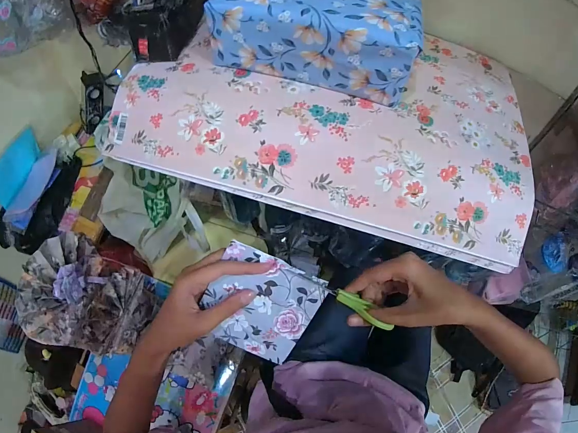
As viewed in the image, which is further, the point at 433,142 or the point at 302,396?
the point at 302,396

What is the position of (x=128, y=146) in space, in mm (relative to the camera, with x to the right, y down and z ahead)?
(-185, -80, 325)

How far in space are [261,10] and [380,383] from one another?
55.6 centimetres

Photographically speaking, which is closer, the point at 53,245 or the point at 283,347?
the point at 283,347

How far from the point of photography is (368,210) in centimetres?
30.2

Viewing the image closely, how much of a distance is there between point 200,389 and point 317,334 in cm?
29.4

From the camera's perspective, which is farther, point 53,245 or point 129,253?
point 129,253

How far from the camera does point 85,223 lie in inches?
27.18

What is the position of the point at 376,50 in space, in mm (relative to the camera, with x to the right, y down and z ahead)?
(80, -148, 248)

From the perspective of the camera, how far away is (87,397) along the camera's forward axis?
0.545m

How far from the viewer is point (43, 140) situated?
2.411 ft

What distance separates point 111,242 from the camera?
837mm

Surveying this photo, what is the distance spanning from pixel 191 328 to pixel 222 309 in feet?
0.120

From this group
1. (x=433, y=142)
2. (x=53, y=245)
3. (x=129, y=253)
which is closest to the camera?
(x=433, y=142)

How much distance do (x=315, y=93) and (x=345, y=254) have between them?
0.360 meters

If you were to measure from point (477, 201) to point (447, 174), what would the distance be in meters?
0.044

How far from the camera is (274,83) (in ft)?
1.048

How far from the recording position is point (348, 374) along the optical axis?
47.3cm

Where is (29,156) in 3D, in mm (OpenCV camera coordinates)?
(-770, -173, 694)

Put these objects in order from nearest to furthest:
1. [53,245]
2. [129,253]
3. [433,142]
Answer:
[433,142] → [53,245] → [129,253]

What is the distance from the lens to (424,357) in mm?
584

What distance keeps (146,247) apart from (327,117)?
24.05 inches

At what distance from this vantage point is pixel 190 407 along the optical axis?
57.0cm
